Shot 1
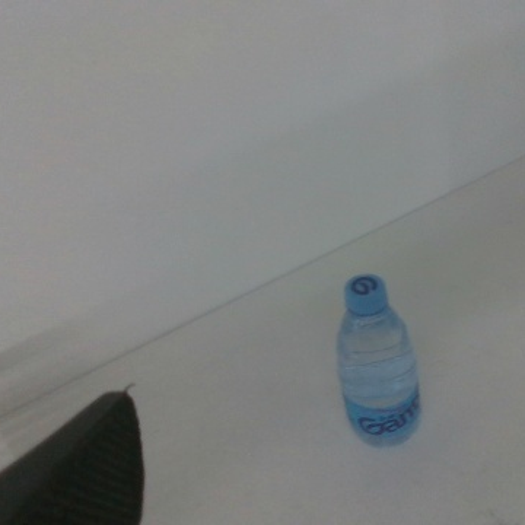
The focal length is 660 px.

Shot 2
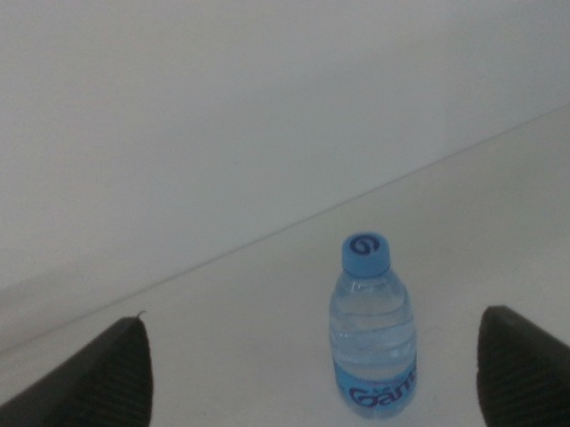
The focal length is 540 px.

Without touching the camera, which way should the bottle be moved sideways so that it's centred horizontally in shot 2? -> left
